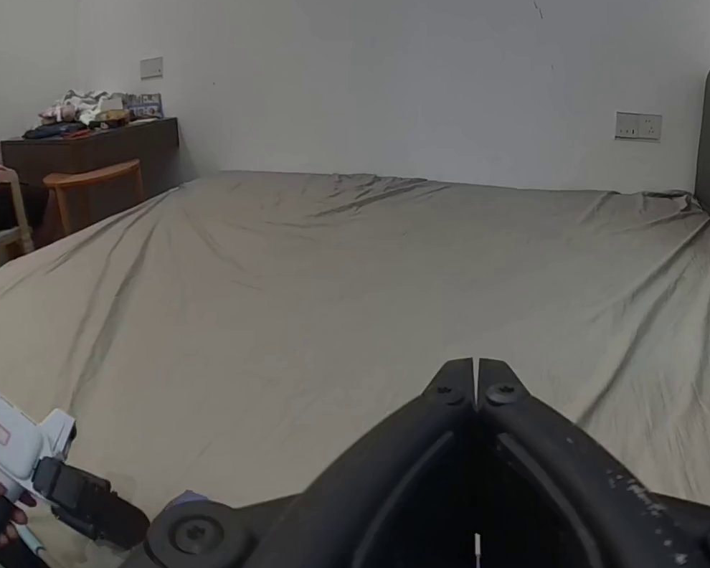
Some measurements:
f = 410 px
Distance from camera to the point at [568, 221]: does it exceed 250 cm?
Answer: no
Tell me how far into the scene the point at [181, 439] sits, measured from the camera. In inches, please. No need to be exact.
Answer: 19
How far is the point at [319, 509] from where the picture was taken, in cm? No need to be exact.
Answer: 6
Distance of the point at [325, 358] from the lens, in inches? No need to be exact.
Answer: 24
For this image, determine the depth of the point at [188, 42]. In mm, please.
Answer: 1592
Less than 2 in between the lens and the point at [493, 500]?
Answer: no
